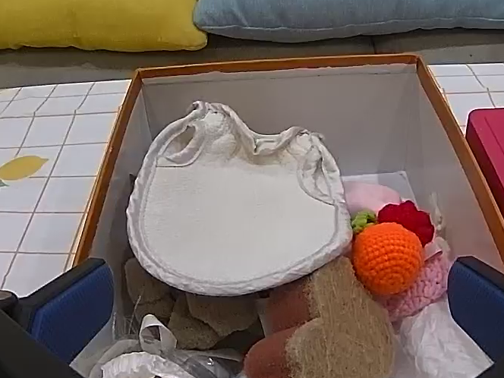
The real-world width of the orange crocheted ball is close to 0.041 meters.
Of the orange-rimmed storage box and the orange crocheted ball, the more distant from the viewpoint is the orange-rimmed storage box.
